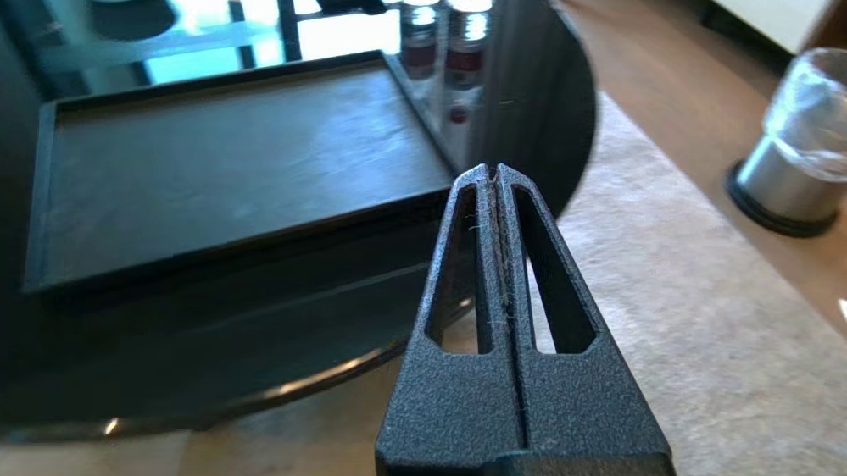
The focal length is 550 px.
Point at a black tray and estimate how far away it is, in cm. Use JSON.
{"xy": [204, 168], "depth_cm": 49.8}
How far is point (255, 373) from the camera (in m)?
0.371
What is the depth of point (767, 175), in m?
1.098
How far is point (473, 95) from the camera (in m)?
0.610
